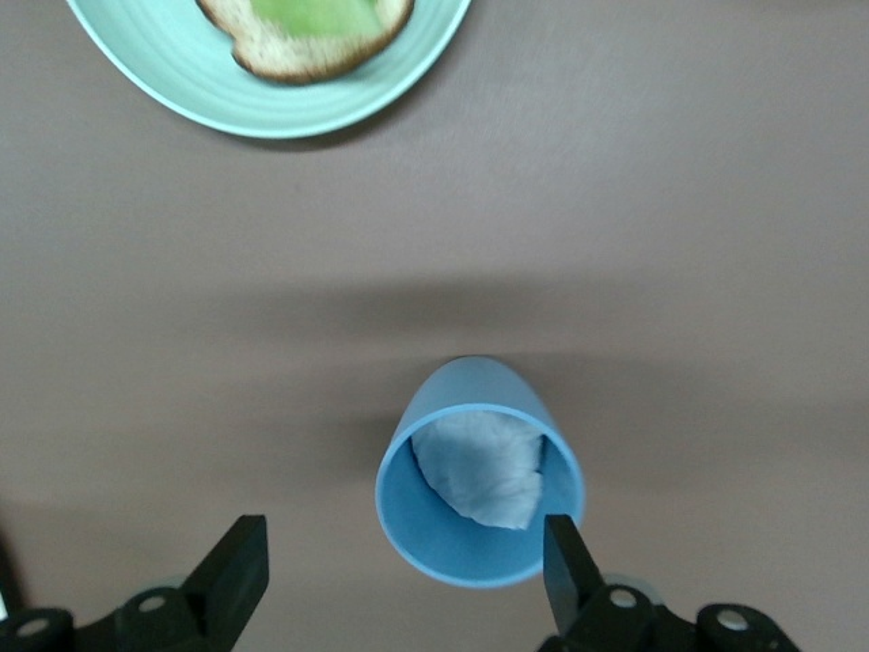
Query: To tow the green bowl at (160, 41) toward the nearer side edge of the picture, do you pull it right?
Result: no
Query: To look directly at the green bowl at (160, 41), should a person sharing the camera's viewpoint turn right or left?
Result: left
